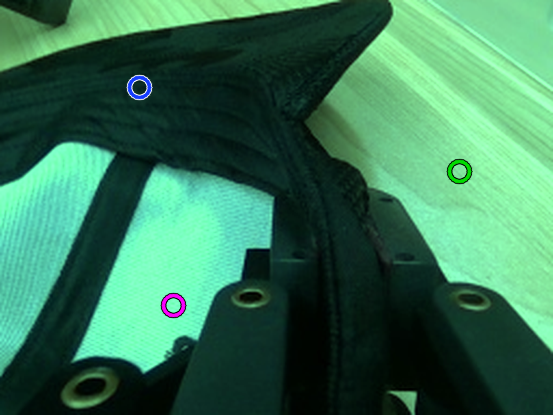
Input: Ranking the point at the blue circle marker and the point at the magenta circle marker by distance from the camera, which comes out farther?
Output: the point at the blue circle marker
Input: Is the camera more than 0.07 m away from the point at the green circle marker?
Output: yes
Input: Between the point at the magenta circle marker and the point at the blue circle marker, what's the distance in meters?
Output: 0.083 m
